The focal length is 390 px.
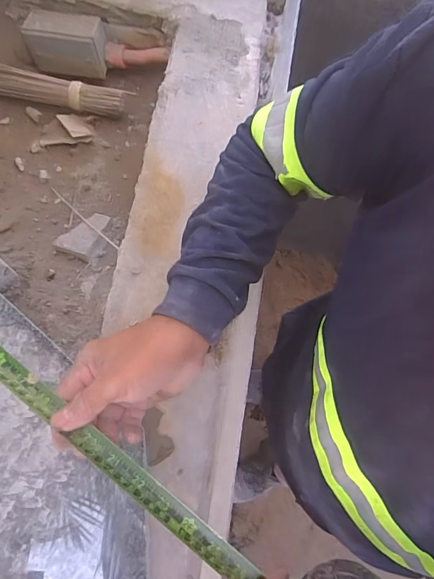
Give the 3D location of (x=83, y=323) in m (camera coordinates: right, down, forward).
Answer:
(-0.175, 0.044, 0.505)

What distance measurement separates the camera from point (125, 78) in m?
0.697

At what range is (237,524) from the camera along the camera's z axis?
4.310 ft

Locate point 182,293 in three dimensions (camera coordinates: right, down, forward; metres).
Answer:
(-0.028, 0.003, 0.317)

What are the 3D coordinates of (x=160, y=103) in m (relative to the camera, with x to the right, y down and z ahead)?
(-0.081, -0.268, 0.564)

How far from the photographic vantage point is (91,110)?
0.647m

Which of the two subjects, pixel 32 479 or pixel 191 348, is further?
pixel 32 479

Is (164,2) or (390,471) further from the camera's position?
(164,2)

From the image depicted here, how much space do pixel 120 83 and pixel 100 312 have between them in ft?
1.499

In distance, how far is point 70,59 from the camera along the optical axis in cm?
65.8

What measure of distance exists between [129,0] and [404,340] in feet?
2.195

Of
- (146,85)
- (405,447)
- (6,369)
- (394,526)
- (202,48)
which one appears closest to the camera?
(405,447)

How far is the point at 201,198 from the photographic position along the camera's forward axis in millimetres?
514

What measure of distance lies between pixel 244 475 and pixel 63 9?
4.245 feet

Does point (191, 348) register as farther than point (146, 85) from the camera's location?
No

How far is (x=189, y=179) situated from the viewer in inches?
20.53

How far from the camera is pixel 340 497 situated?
32.3cm

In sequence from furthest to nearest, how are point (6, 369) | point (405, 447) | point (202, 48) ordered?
point (202, 48)
point (6, 369)
point (405, 447)

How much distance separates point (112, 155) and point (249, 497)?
1.135 meters

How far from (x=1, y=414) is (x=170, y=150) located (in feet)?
1.260

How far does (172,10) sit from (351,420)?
649 mm

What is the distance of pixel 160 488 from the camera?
0.300 m

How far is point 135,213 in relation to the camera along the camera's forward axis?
50.8cm
